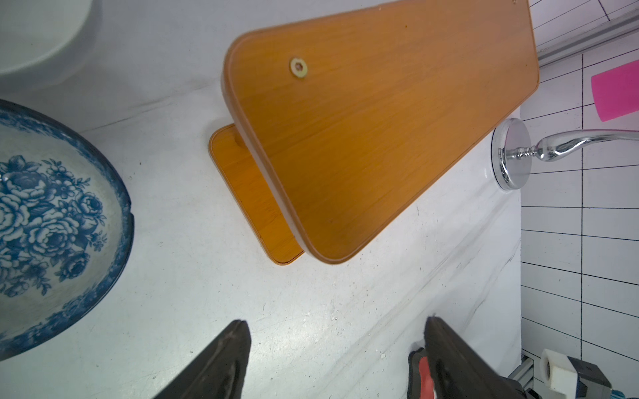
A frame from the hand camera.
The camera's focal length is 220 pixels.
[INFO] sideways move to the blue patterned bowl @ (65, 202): 7 in to the left
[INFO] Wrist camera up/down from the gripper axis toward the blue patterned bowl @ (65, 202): Up
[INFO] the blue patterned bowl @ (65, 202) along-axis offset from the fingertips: 3 in
